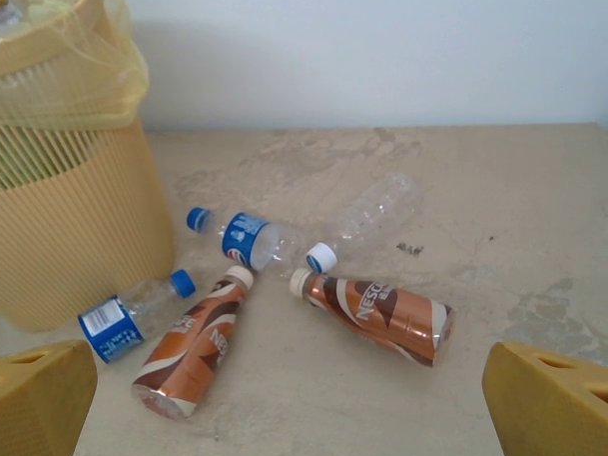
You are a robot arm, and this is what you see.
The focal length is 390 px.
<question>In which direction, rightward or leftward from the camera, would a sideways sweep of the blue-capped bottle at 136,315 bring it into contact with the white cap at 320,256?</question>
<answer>Rightward</answer>
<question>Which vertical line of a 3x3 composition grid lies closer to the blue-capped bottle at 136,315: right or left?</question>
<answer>Left</answer>
